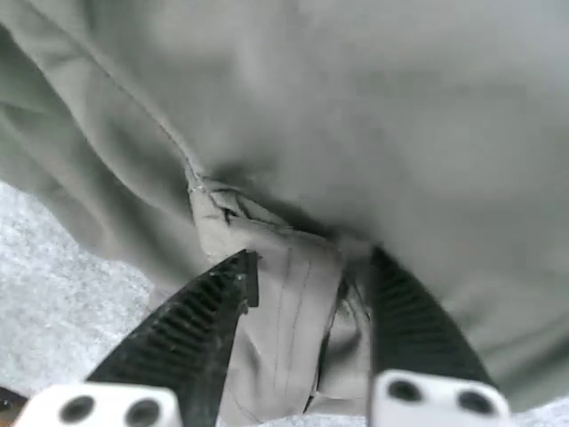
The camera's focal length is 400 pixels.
* **the spot at (350, 44) depth from viewpoint:** 10.0 cm.
* **the spot at (538, 27) depth from viewpoint:** 9.0 cm.
* **the spot at (360, 157) depth from viewpoint:** 11.7 cm.
* **the spot at (442, 245) depth from viewpoint:** 12.7 cm.
* **the spot at (114, 207) depth from viewpoint:** 13.0 cm.
